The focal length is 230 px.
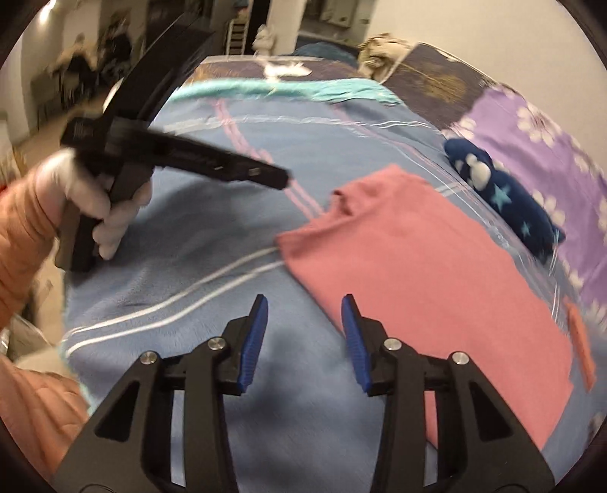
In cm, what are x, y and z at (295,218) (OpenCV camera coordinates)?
(-0.8, -2.0, 21.1)

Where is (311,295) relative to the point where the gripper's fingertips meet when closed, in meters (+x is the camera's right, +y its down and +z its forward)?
(0.004, 0.003, 0.035)

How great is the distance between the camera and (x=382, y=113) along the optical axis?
0.576 metres

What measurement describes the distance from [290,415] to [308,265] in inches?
4.29

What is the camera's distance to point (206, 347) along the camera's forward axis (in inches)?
2.92

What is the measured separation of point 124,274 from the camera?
14.2 cm

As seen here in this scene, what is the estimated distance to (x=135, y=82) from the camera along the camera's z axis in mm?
82

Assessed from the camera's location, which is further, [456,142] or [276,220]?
[456,142]

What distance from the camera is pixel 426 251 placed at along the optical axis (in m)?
0.216

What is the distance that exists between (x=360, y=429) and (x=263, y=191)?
221mm

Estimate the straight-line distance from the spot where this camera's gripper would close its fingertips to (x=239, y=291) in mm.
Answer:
54

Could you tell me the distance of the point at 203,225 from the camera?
0.615ft

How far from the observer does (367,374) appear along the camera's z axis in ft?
0.223

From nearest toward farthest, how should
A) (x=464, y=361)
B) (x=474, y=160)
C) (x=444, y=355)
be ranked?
(x=464, y=361) < (x=444, y=355) < (x=474, y=160)

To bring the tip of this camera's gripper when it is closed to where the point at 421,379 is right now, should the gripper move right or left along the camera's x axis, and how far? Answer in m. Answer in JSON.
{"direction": "right", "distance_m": 0.036}

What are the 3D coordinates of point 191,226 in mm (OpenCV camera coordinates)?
(-97, -12, 185)

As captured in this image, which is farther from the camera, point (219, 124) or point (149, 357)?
point (219, 124)

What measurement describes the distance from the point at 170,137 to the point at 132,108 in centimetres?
3.8

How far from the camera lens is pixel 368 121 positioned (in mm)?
561

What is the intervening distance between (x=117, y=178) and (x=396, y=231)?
250mm

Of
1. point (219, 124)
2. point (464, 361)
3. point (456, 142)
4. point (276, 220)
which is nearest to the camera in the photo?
point (464, 361)

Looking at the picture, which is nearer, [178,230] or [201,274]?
[201,274]

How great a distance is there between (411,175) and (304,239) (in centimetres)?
20.4

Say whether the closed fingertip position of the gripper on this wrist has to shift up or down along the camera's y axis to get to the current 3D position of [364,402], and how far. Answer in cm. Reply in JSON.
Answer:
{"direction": "down", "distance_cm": 6.6}

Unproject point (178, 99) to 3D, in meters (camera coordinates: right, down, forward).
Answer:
(-0.258, -0.288, 0.360)

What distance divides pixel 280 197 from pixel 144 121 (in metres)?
0.148

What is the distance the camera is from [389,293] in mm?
174
